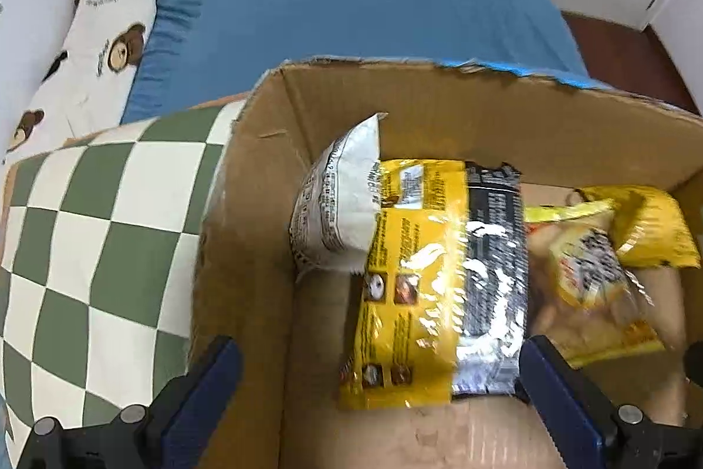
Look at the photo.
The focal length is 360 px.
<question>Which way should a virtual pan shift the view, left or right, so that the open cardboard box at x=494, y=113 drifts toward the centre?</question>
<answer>Right.</answer>
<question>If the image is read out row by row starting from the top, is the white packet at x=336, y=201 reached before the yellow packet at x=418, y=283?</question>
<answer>Yes.</answer>
